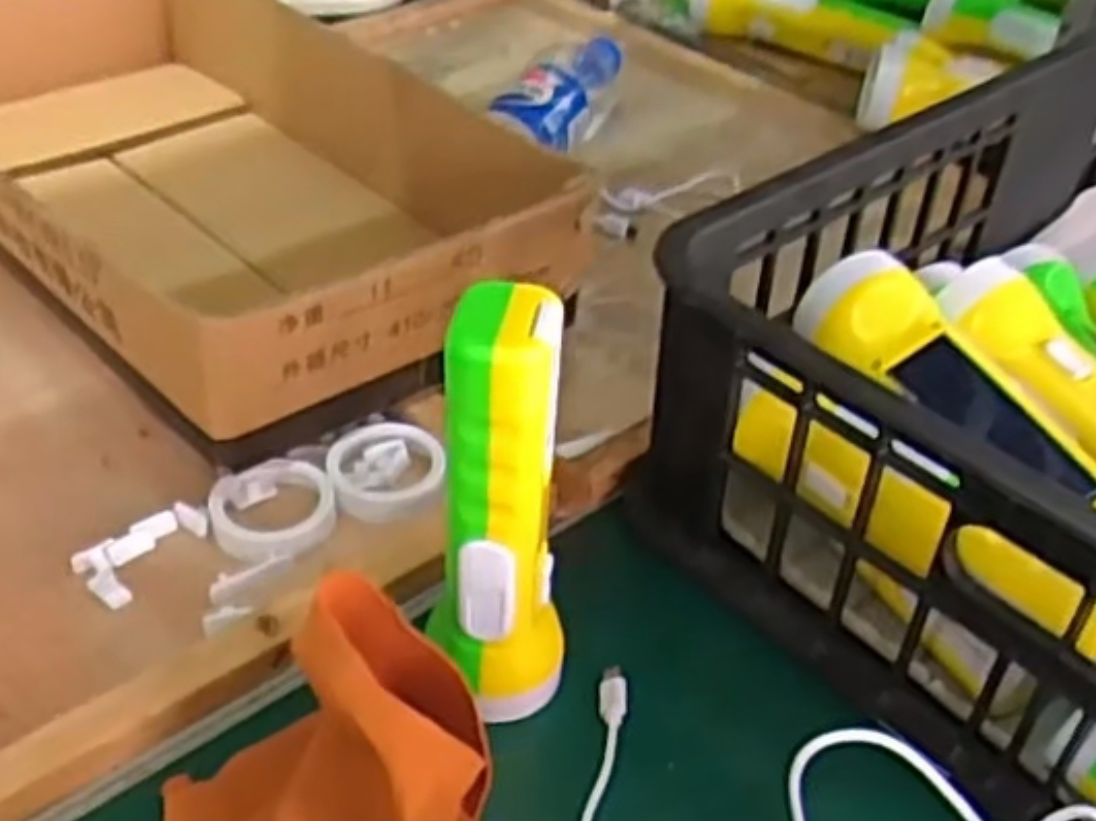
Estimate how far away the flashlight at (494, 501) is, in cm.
43.2
